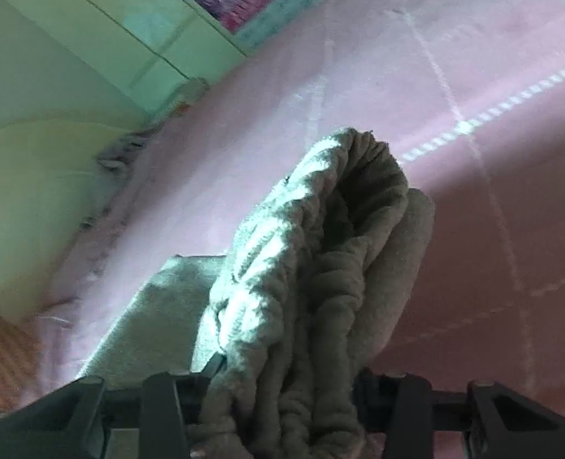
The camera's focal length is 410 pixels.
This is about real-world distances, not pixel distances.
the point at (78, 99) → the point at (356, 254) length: 1.86 meters.
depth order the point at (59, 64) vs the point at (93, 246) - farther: The point at (59, 64).
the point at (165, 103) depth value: 1.82 meters.
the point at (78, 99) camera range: 1.61 meters.
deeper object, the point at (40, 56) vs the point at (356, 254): The point at (40, 56).
